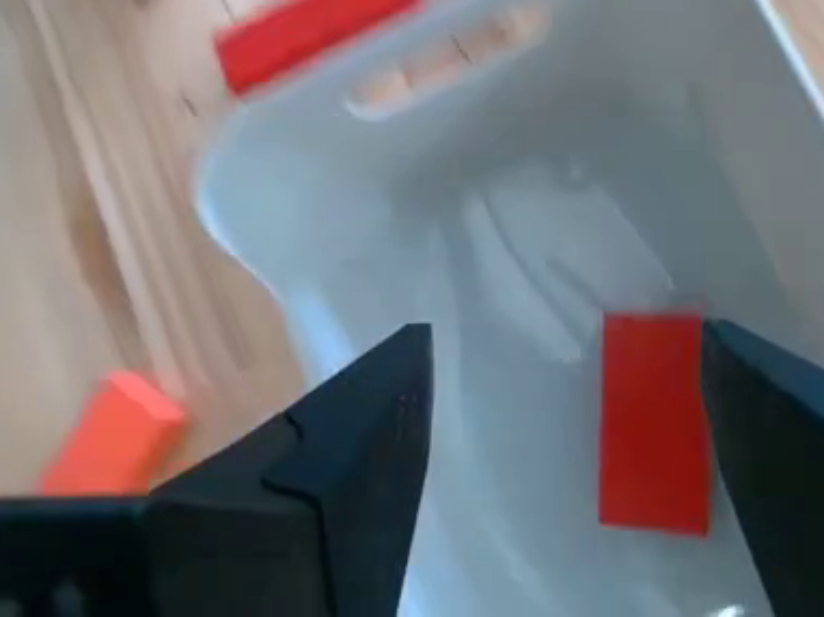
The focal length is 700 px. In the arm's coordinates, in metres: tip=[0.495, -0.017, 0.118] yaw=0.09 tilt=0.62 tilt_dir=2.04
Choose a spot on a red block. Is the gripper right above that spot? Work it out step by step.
Red block: pixel (656, 423)
Going straight down, the gripper lands at: (632, 366)
Error right in the picture ~ 0.007 m
Error up in the picture ~ -0.016 m
Picture right, in the arm's axes = (cos(yaw), sin(yaw)) = (cos(0.09), sin(0.09)) = (0.996, 0.090)
Picture up, in the arm's axes = (-sin(yaw), cos(yaw)) = (-0.090, 0.996)
Move = error right * picture right + error up * picture up = 0.007 * (0.996, 0.090) + (-0.016) * (-0.090, 0.996) = (0.008, -0.015) m
New position = tip + move = (0.495, -0.017) + (0.008, -0.015) = (0.503, -0.032) m
Distance to move = sqrt(0.008**2 + (-0.015)**2) = 0.017 m
Lined up (within 0.02 m)? 0.017 < 0.02, so yes
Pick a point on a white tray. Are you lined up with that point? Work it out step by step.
White tray: pixel (818, 188)
Going straight down, the gripper lands at: (632, 366)
Error right in the picture ~ 0.048 m
Error up in the picture ~ 0.040 m
Picture right, in the arm's axes = (cos(yaw), sin(yaw)) = (cos(0.09), sin(0.09)) = (0.996, 0.090)
Picture up, in the arm's axes = (-sin(yaw), cos(yaw)) = (-0.090, 0.996)
Move = error right * picture right + error up * picture up = 0.048 * (0.996, 0.090) + 0.040 * (-0.090, 0.996) = (0.044, 0.044) m
New position = tip + move = (0.495, -0.017) + (0.044, 0.044) = (0.539, 0.027) m
Distance to move = sqrt(0.044**2 + 0.044**2) = 0.062 m
Lined up (within 0.02 m)? 0.062 >= 0.02, so no
